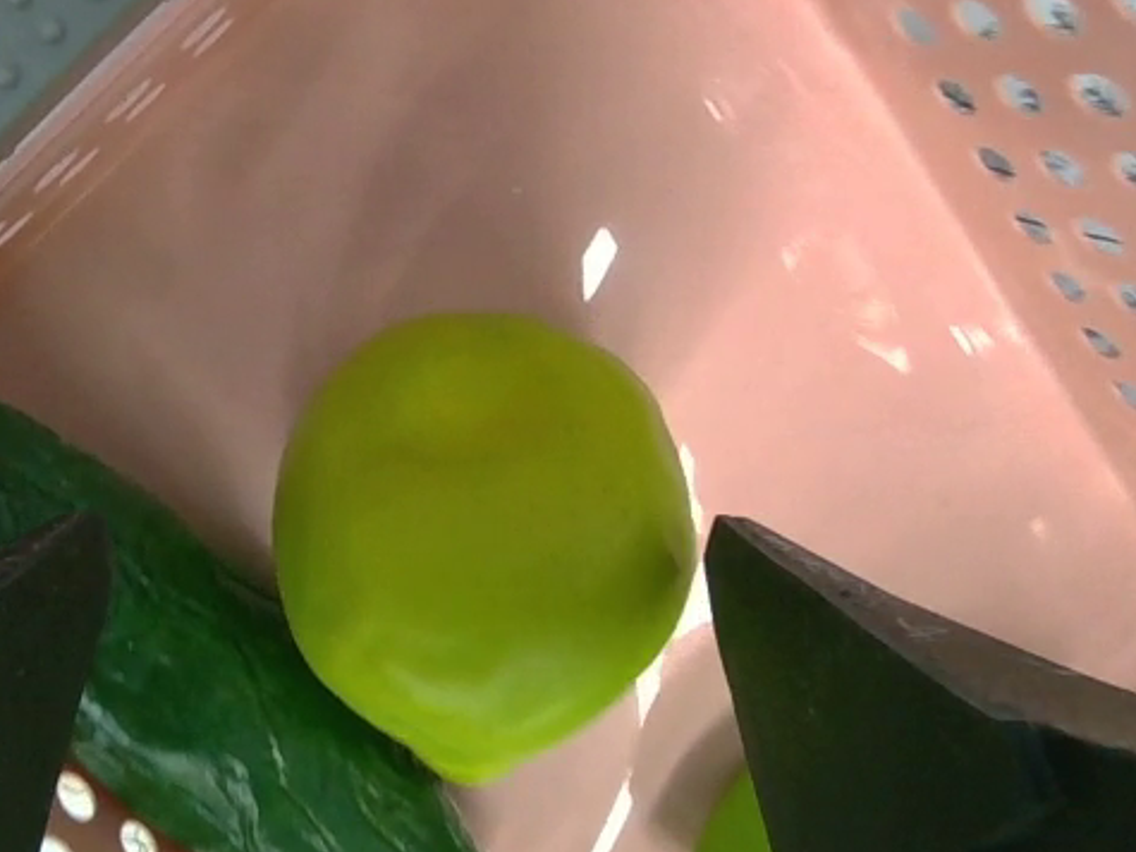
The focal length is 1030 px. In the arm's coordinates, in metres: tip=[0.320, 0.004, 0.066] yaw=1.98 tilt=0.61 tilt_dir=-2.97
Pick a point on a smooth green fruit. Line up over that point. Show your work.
Smooth green fruit: pixel (479, 506)
Where the gripper would land: (403, 539)
Offset right in the picture ≈ 0.011 m
Offset up in the picture ≈ 0.006 m
Picture right, in the arm's axes = (cos(yaw), sin(yaw)) = (cos(1.98), sin(1.98)) = (-0.398, 0.917)
Picture up, in the arm's axes = (-sin(yaw), cos(yaw)) = (-0.917, -0.398)
Move = offset right × picture right + offset up × picture up = 0.011 × (-0.398, 0.917) + 0.006 × (-0.917, -0.398) = (-0.010, 0.008) m
New position = tip + move = (0.320, 0.004) + (-0.010, 0.008) = (0.310, 0.012) m
Distance to move = √((-0.010)² + 0.008²) = 0.013 m
Lined up before moving (within 0.02 m)? 0.013 < 0.02, so yes
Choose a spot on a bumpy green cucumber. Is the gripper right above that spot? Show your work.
Bumpy green cucumber: pixel (221, 740)
Where the gripper would land: (403, 539)
Offset right in the picture ≈ -0.028 m
Offset up in the picture ≈ -0.042 m
Picture right, in the arm's axes = (cos(yaw), sin(yaw)) = (cos(1.98), sin(1.98)) = (-0.398, 0.917)
Picture up, in the arm's axes = (-sin(yaw), cos(yaw)) = (-0.917, -0.398)
Move = offset right × picture right + offset up × picture up = -0.028 × (-0.398, 0.917) + (-0.042) × (-0.917, -0.398) = (0.050, -0.009) m
New position = tip + move = (0.320, 0.004) + (0.050, -0.009) = (0.370, -0.005) m
Distance to move = √(0.050² + (-0.009)²) = 0.051 m
Lined up (within 0.02 m)? 0.051 ≥ 0.02, so no
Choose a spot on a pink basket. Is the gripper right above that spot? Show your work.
Pink basket: pixel (847, 111)
Where the gripper would land: (403, 539)
Offset right in the picture ≈ 0.095 m
Offset up in the picture ≈ 0.060 m
Picture right, in the arm's axes = (cos(yaw), sin(yaw)) = (cos(1.98), sin(1.98)) = (-0.398, 0.917)
Picture up, in the arm's axes = (-sin(yaw), cos(yaw)) = (-0.917, -0.398)
Move = offset right × picture right + offset up × picture up = 0.095 × (-0.398, 0.917) + 0.060 × (-0.917, -0.398) = (-0.093, 0.063) m
New position = tip + move = (0.320, 0.004) + (-0.093, 0.063) = (0.227, 0.067) m
Distance to move = √((-0.093)² + 0.063²) = 0.112 m
Lined up (within 0.02 m)? 0.112 ≥ 0.02, so no
